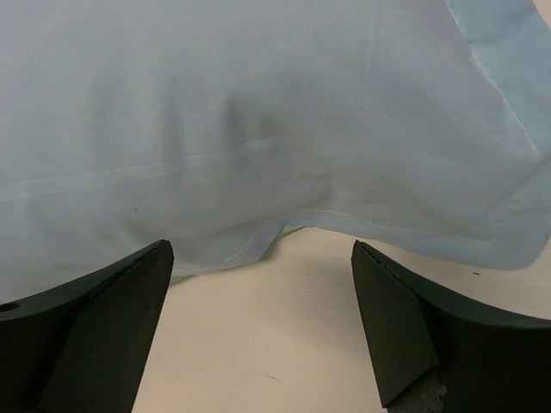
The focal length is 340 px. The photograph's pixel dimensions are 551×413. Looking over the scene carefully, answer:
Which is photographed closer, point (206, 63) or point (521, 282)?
point (206, 63)

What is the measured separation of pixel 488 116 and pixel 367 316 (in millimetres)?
112

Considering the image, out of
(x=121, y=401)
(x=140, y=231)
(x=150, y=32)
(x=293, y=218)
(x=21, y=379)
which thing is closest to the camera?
(x=21, y=379)

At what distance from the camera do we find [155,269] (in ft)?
0.423

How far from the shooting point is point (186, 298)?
1.188ft

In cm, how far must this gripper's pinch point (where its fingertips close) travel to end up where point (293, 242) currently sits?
16.4

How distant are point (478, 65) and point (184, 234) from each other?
7.55 inches

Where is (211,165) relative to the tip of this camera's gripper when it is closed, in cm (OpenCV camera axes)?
(-2.8, -4.1, 2.8)

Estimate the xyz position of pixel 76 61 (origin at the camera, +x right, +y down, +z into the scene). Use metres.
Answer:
(-0.090, -0.068, 0.150)

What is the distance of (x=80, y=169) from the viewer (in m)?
0.172

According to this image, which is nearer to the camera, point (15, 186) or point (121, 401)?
point (121, 401)

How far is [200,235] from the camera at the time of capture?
0.237m

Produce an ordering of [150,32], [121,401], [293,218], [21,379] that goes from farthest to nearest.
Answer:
[293,218], [150,32], [121,401], [21,379]

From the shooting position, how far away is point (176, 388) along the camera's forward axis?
379mm

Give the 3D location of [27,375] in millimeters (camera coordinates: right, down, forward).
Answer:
(-47, 31, 64)

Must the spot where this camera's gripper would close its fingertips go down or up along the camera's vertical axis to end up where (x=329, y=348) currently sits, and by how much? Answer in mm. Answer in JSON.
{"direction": "down", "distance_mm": 109}

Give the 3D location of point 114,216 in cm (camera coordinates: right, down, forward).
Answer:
(-9.2, 0.3, 19.2)

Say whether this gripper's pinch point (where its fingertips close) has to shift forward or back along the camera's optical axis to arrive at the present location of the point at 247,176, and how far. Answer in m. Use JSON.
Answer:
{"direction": "forward", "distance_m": 0.042}

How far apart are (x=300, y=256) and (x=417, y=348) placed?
9.00 inches

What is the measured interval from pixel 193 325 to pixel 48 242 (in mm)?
194

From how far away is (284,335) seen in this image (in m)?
0.324

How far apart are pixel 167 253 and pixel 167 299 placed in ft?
0.827

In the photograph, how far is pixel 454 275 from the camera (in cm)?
26.5

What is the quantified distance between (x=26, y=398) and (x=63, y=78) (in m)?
0.140

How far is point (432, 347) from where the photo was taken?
0.245 ft

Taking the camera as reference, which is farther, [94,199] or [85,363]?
[94,199]

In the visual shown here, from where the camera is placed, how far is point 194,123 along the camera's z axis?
0.158m
